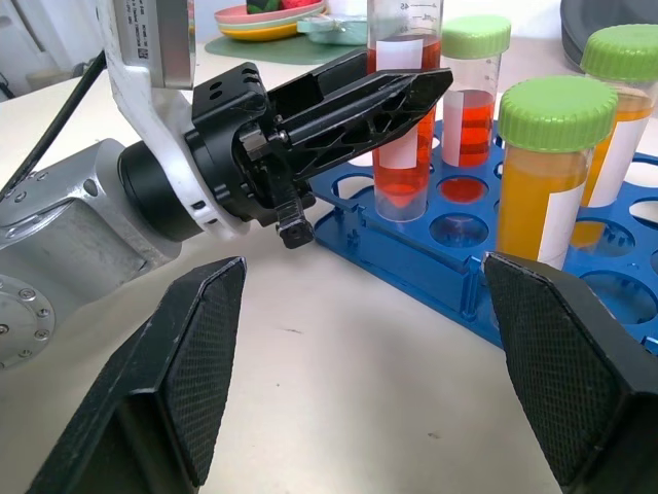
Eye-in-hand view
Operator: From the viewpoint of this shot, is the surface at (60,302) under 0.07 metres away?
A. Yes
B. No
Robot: B
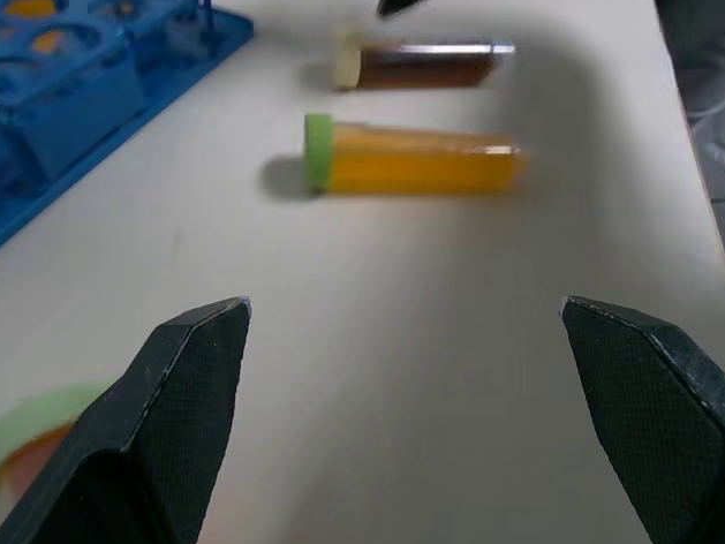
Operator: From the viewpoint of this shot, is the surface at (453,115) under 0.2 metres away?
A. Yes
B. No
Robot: B
